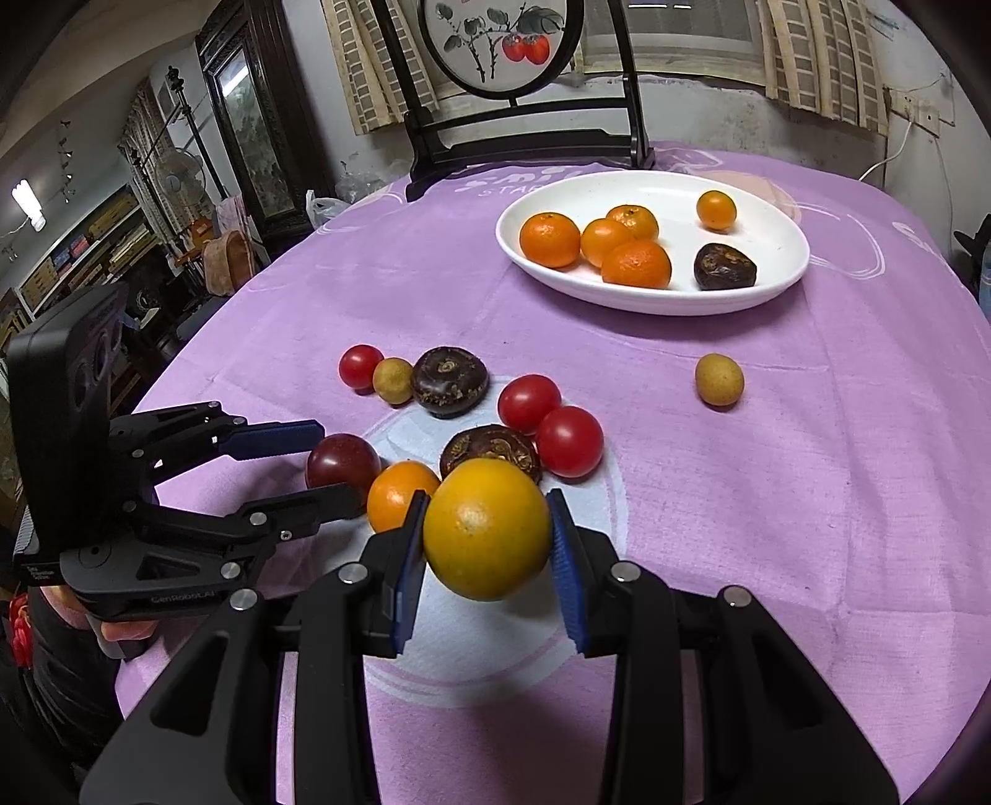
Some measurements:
**Suppose the photo fades out column by column, beginning on the right. Is the white plate at (765, 233) gone before the middle of the picture?**
Yes.

**In this photo, which edge of the small orange tomato at (717, 210) faces toward the yellow fruit at (487, 524): left or right?**
Left.

**To list the yellow fruit at (487, 524) after the small orange tomato at (717, 210) when naming things across the image from one edge to the other, which edge, right or left, do you begin at?**
Right.

**In a depth image where larger numbers mean farther from the camera, which would have the larger value, the red tomato at (569, 439) or the yellow fruit at (487, 524)?**
The red tomato.

